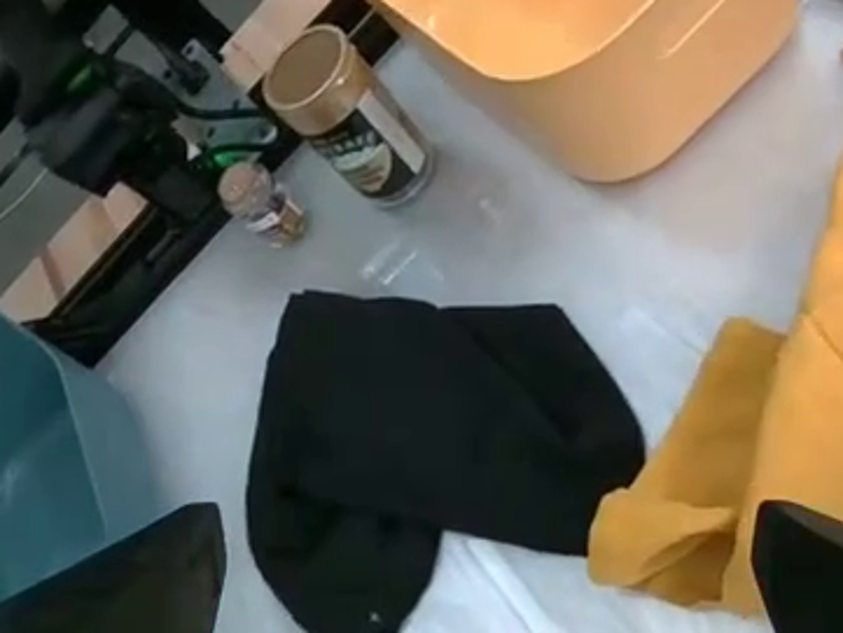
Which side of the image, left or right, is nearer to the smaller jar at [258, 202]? left
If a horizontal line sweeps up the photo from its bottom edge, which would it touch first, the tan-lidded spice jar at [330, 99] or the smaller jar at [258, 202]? the smaller jar
